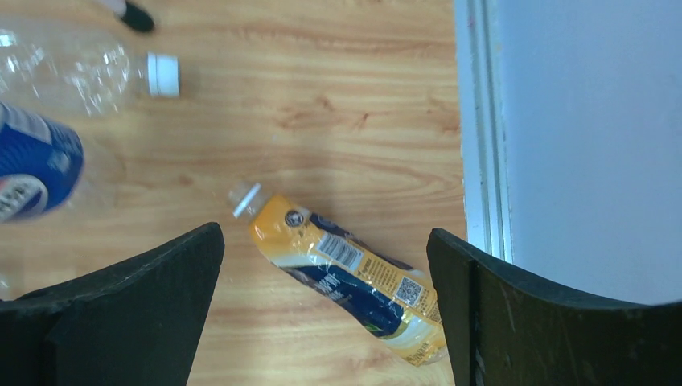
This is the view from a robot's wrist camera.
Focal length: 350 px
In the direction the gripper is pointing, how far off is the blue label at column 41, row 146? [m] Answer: about 0.048 meters
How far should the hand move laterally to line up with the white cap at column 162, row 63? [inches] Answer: left 5.1 inches
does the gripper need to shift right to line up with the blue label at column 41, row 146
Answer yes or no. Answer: no
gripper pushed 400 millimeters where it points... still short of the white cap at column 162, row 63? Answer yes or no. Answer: no
